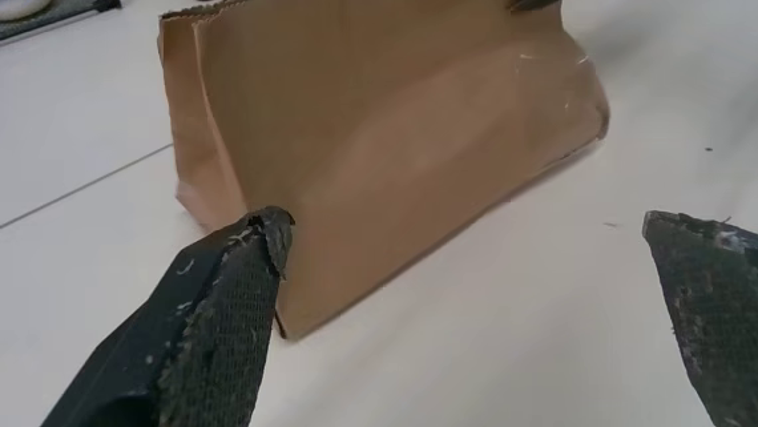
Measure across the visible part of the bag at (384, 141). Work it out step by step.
Physical size: about 23.0 cm
Endpoints: (178, 188), (602, 92)
Size in pixels = sqrt((602 - 178)^2 + (188 - 92)^2) = 435 px
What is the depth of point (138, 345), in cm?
6.1
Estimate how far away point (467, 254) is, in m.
0.27
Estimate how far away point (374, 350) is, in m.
0.23
